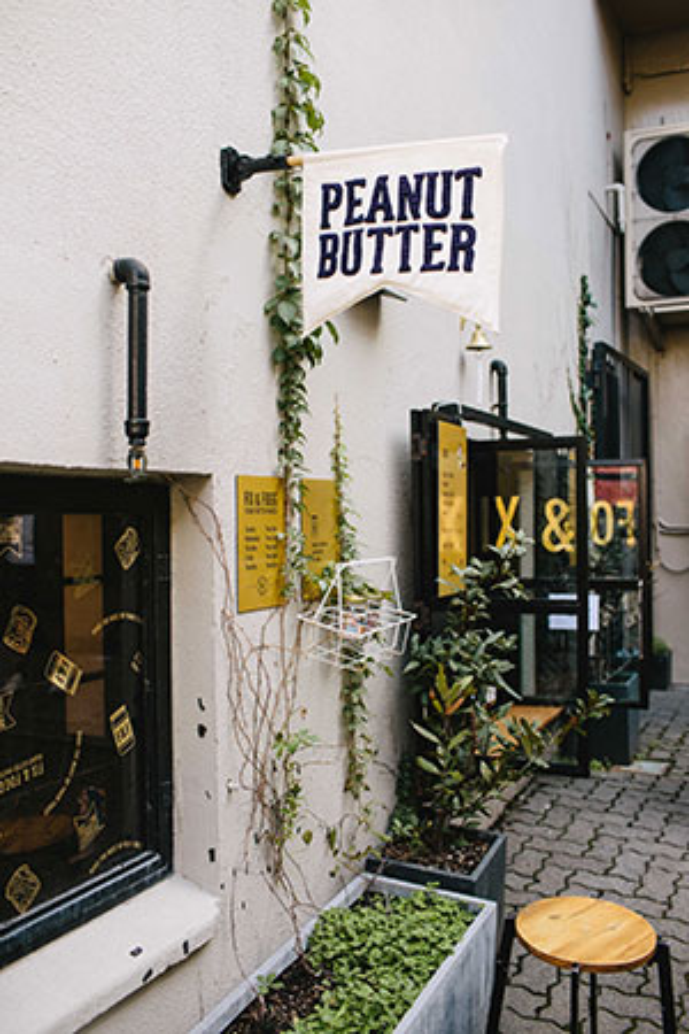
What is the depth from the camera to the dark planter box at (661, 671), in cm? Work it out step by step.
Edge pixels: (662, 653), (662, 691)
Actual span across the view ≈ 38.6 cm
Span in the image = 691 - 653 = 38 px
Focal length ≈ 910 px
Depth = focal length * actual span / span in the image = 910 * 38.6 / 38 = 924.4 cm
